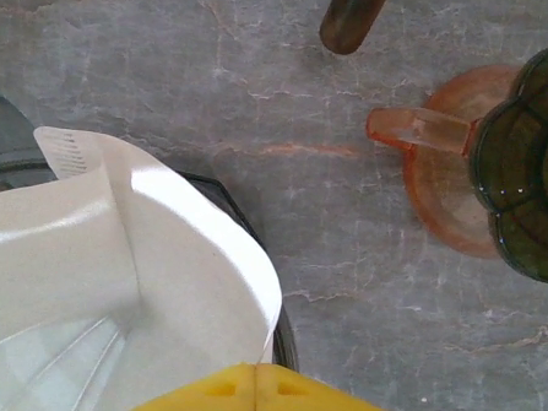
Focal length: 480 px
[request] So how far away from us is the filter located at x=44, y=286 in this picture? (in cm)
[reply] 13cm
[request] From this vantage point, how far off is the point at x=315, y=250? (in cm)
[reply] 28cm
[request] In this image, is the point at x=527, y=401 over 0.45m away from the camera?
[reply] no
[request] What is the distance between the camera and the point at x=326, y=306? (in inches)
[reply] 11in
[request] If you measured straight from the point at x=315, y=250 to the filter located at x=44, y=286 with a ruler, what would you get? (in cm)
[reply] 17cm
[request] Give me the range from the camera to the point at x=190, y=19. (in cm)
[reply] 26cm
